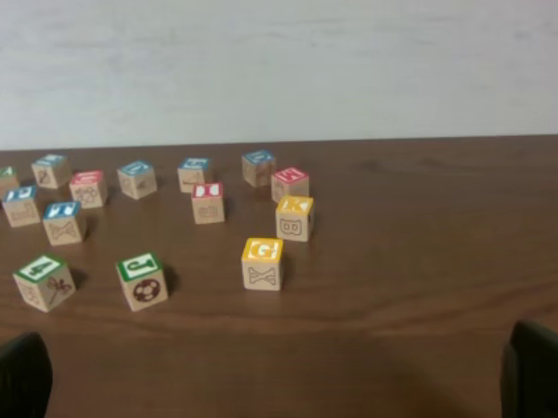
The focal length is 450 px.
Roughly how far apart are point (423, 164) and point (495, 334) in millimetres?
277

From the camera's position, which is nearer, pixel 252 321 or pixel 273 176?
pixel 252 321

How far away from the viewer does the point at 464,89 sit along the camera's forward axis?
1.963 feet

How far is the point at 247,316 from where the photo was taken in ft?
1.115

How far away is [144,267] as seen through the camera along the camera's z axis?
1.136 feet

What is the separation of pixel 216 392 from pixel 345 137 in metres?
0.430

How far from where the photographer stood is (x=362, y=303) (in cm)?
34.6

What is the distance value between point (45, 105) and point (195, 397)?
0.496m

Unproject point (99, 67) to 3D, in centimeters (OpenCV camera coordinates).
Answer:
(-23.5, -18.6, 57.9)

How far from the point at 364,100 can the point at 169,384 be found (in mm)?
448

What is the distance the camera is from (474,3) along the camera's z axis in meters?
0.546

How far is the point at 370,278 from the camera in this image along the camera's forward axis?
0.372 m

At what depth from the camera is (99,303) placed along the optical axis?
0.356 meters

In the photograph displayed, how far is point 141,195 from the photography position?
0.500m

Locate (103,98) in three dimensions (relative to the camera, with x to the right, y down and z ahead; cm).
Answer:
(-23.8, -14.9, 60.1)

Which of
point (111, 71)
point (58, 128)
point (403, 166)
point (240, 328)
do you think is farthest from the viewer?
point (58, 128)

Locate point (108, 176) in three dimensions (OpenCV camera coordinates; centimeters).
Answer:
(-21.1, -4.0, 55.0)

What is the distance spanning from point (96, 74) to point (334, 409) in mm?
512

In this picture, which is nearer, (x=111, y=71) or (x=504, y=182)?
(x=504, y=182)

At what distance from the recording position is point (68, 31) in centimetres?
55.6

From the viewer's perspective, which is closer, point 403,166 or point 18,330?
point 18,330

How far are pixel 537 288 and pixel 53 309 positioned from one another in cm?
38.3

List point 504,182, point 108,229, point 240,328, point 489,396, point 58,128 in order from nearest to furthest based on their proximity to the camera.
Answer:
point 489,396 < point 240,328 < point 108,229 < point 504,182 < point 58,128
